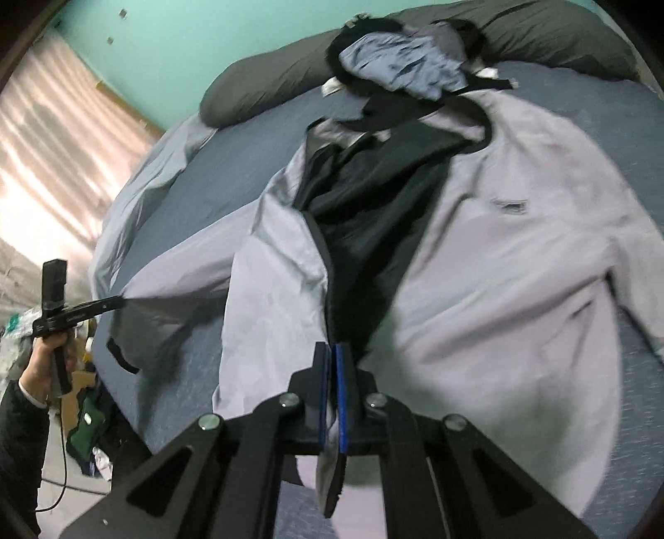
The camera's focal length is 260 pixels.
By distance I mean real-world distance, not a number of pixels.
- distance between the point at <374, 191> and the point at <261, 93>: 780 millimetres
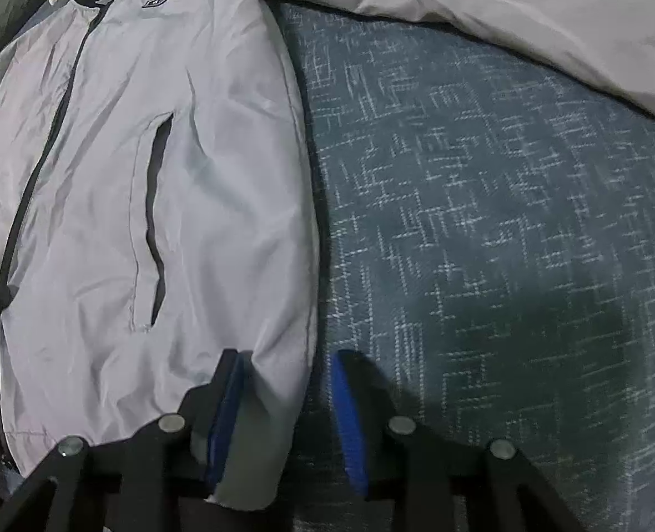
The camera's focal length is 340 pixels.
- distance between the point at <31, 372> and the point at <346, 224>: 202 millimetres
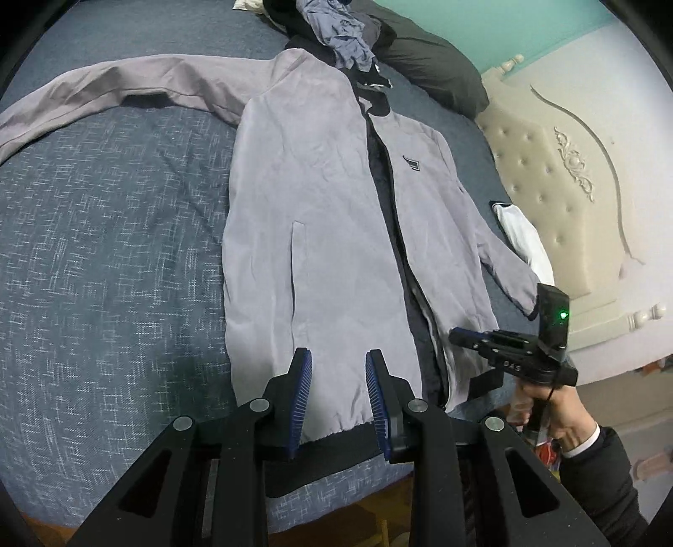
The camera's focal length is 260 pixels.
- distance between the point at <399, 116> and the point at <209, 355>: 647 millimetres
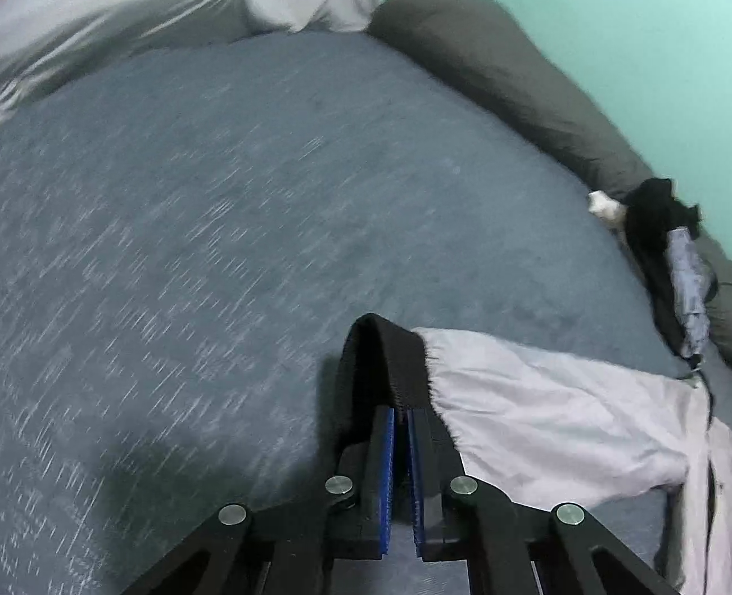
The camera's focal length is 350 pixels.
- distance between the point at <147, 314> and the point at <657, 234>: 838 millimetres
